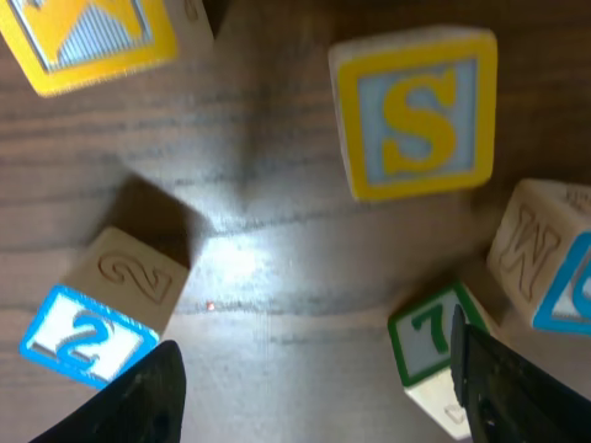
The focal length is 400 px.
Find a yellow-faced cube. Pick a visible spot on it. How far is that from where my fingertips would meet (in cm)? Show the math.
Where the fingertips would meet: pixel (308, 366), depth ≈ 9.5 cm
Yellow-faced cube: pixel (81, 42), depth ≈ 7.3 cm
Ahead = object depth - fingertip depth = 7.3 - 9.5 = -2.2 cm
Right of the fingertips ≈ -4.1 cm
Down from the fingertips ≈ -6.7 cm
Distance = √(ahead² + right² + down²) = √((-2.2)² + (-4.1)² + (-6.7)²) = 8.2 cm
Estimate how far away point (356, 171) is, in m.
0.085
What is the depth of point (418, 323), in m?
0.131
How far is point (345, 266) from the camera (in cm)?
13.2
